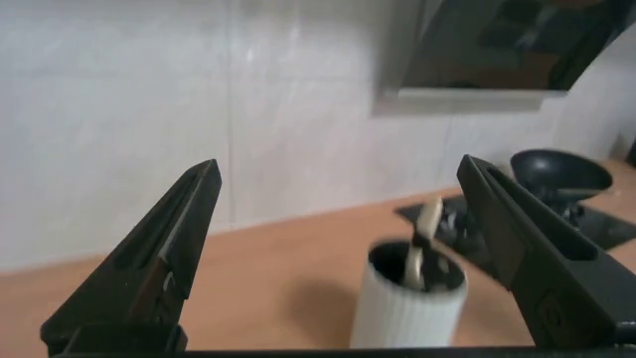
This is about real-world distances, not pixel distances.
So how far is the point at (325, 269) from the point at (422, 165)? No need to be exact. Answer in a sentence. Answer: I'd say 0.63 m.
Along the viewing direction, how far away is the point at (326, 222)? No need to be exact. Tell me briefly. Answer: Estimated at 0.92 m.
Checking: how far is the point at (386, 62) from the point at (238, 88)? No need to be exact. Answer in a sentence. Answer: I get 0.42 m.
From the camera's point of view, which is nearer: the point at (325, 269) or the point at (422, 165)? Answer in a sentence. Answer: I'd say the point at (325, 269).
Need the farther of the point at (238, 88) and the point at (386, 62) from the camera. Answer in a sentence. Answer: The point at (386, 62) sits farther back.
